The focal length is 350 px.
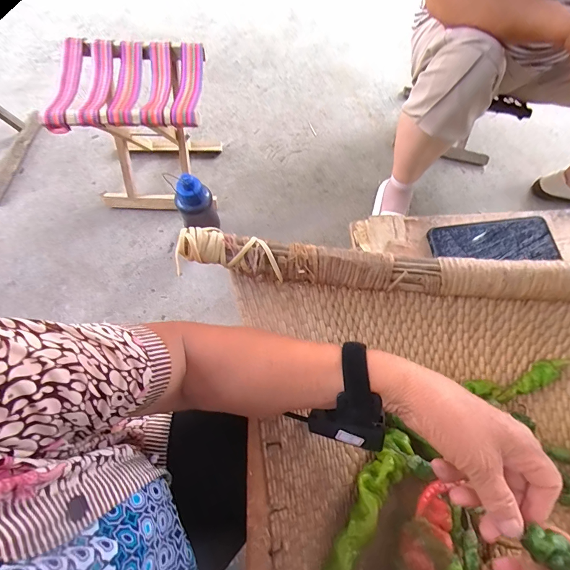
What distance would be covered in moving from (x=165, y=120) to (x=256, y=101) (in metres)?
0.514

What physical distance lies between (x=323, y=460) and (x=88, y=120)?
684mm

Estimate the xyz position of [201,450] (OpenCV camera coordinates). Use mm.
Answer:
(-152, 300, 636)

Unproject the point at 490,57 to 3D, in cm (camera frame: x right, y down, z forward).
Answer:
(34.0, -37.7, 58.2)

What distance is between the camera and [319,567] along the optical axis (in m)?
0.322

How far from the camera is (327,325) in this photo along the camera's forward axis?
38.9 cm

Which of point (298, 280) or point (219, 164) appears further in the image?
point (219, 164)

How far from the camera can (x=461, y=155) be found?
3.493ft

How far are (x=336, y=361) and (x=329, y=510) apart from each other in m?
0.163

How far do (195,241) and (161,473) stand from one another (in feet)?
0.699

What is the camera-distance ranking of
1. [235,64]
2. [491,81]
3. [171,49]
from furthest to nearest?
[235,64], [171,49], [491,81]

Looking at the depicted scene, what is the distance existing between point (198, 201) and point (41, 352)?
0.579 metres

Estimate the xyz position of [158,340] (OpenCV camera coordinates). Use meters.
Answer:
(-0.108, 0.047, 0.300)

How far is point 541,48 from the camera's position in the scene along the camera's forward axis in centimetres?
73.0

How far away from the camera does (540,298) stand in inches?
14.52

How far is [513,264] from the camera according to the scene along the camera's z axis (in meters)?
0.361

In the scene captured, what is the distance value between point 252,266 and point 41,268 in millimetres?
769

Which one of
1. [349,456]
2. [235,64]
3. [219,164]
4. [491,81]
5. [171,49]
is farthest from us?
[235,64]

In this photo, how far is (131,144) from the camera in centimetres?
90.2

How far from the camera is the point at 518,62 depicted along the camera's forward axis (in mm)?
750

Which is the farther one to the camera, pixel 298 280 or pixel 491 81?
pixel 491 81

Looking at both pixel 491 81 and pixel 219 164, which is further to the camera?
pixel 219 164

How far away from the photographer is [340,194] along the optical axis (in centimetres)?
100.1
